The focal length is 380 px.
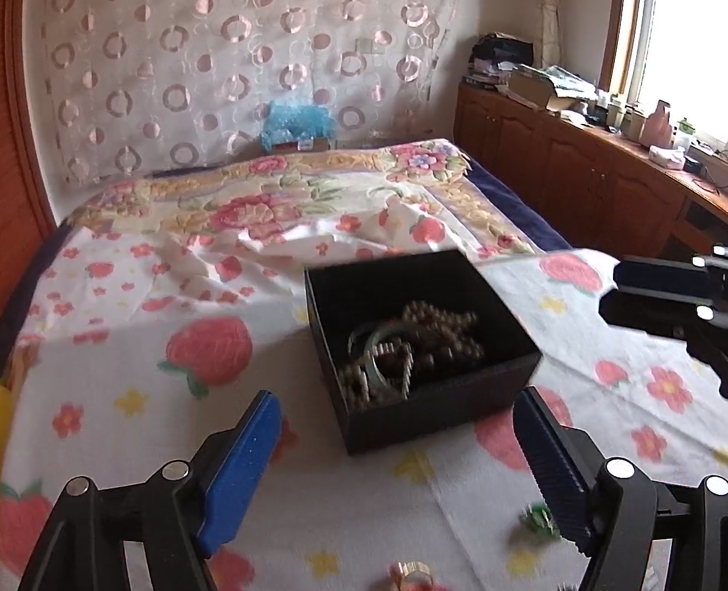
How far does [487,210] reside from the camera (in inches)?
42.83

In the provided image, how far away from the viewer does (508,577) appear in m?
0.15

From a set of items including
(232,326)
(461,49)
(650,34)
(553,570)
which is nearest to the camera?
(553,570)

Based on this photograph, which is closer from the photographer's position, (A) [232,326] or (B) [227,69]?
(A) [232,326]

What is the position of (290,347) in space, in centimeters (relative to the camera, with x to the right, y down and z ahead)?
(-5.9, 4.1, 29.3)

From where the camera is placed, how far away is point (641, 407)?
238 millimetres

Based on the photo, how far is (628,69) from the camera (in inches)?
52.22

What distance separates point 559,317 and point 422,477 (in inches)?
8.28

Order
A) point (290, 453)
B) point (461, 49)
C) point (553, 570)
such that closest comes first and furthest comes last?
point (553, 570) < point (290, 453) < point (461, 49)

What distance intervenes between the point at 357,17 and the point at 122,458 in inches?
82.51

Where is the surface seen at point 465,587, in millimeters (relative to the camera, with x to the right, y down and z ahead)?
(51, 161, 154)

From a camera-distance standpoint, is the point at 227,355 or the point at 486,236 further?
the point at 486,236

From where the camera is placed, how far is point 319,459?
21.9 centimetres

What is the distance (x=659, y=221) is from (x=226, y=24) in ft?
6.92

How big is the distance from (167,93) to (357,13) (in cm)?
106.5

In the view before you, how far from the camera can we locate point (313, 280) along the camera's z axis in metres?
0.28

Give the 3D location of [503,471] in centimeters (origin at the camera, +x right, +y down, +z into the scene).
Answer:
(8.8, 11.4, 21.1)

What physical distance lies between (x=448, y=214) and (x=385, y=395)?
0.91 metres

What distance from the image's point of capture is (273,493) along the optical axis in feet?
0.66

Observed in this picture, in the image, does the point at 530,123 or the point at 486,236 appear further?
the point at 530,123

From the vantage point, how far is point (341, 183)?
1188 mm

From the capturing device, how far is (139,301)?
2.285 ft

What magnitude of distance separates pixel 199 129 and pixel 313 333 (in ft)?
6.19
